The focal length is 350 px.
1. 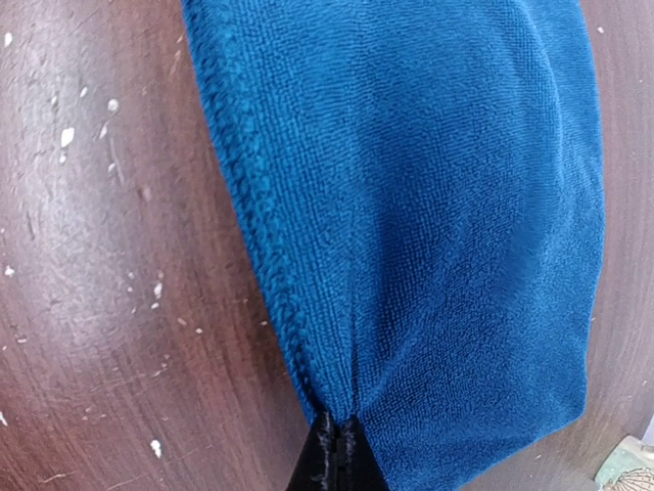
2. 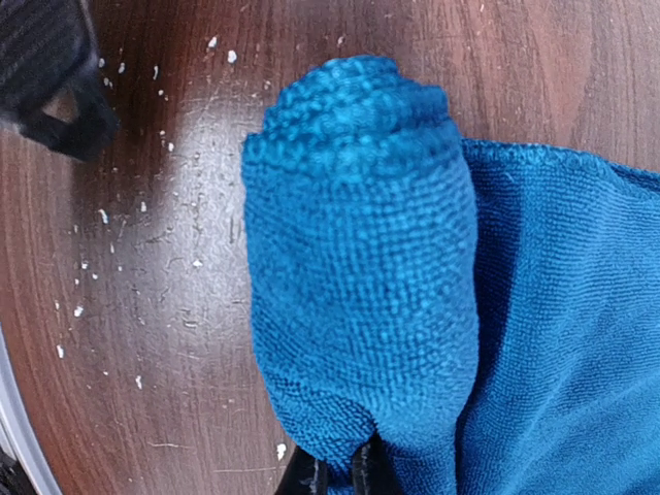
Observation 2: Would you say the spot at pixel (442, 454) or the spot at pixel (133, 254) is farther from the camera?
the spot at pixel (133, 254)

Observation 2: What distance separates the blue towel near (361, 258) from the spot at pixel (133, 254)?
about 97 millimetres

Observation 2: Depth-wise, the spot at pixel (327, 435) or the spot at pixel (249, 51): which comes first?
the spot at pixel (327, 435)

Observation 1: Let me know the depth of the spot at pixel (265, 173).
about 83 millimetres

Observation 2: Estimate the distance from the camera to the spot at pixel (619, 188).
about 75 millimetres

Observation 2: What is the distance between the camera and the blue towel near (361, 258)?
about 53 millimetres

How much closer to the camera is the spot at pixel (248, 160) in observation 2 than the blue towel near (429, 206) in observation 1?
37 millimetres

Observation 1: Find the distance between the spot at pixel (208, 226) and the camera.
about 88 millimetres

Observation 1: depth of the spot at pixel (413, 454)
about 124 millimetres

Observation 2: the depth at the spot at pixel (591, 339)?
about 85 millimetres

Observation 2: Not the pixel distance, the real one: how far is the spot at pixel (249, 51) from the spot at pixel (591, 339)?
about 139 millimetres

